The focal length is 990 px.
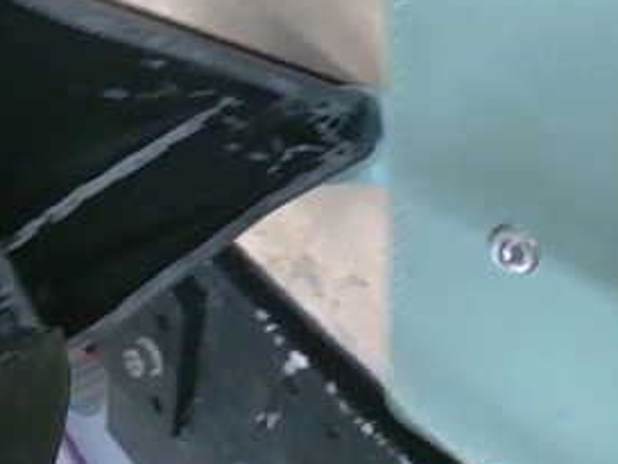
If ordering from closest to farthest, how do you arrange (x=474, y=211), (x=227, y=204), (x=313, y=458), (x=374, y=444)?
(x=474, y=211)
(x=227, y=204)
(x=374, y=444)
(x=313, y=458)

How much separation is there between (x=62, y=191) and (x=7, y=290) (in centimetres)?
2.1

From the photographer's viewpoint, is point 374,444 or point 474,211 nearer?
point 474,211

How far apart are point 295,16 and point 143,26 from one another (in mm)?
58

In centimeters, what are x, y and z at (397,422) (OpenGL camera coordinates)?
(2.3, -4.8, -25.0)

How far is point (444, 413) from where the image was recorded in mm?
193

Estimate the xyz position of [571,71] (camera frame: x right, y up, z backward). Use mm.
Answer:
(37, 23, -137)

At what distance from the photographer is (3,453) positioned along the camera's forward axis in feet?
0.404

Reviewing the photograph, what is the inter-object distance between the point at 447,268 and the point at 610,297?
0.032 metres

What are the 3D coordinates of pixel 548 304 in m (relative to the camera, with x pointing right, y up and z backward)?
(0.039, -0.012, -0.160)

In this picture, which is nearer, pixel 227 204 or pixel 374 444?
pixel 227 204

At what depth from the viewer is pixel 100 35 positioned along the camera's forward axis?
0.166m

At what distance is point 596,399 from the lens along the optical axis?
0.162 m

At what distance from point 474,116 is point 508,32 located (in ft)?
0.054

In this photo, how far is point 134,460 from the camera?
387 mm

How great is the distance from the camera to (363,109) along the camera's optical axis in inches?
7.76

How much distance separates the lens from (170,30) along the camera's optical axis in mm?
173

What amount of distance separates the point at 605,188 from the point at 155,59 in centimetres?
8.0

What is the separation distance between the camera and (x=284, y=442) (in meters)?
0.292

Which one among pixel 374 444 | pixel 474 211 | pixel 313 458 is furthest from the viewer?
pixel 313 458

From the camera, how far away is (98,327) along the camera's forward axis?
176mm

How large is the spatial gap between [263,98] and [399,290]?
0.146 feet

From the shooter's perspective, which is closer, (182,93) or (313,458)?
(182,93)
